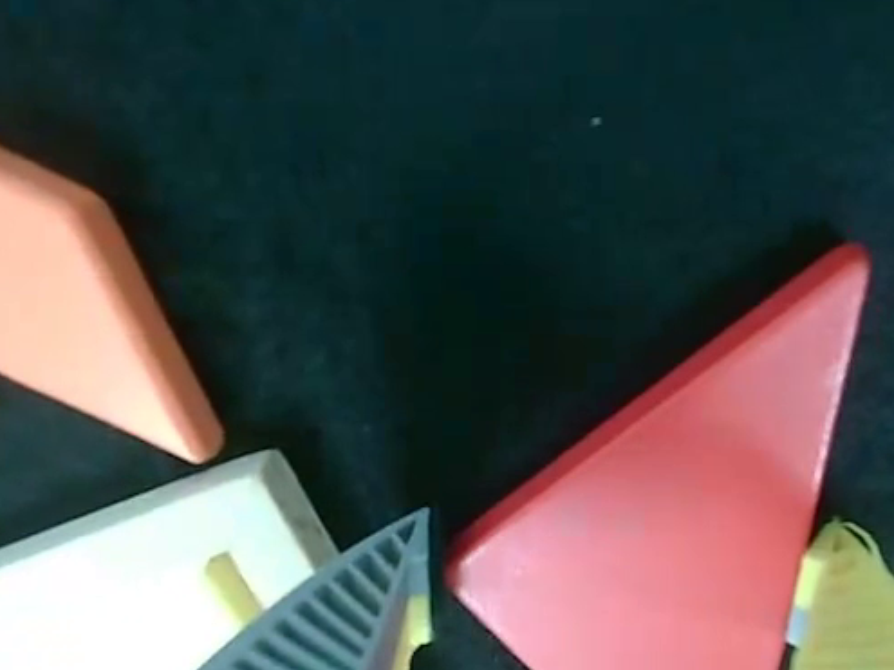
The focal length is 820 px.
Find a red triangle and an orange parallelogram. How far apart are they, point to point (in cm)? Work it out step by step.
Red triangle: pixel (683, 474), depth ≈ 10.7 cm
Orange parallelogram: pixel (31, 275), depth ≈ 10.0 cm
Offset across the image ≈ 8.4 cm
Depth offset = 10.7 − 10.0 = 0.7 cm
Distance = √(offset across the image² + depth offset²) = √(8.4² + 0.7²) = 8.4 cm
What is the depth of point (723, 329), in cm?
10.5
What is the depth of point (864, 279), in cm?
9.8
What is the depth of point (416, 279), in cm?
10.5
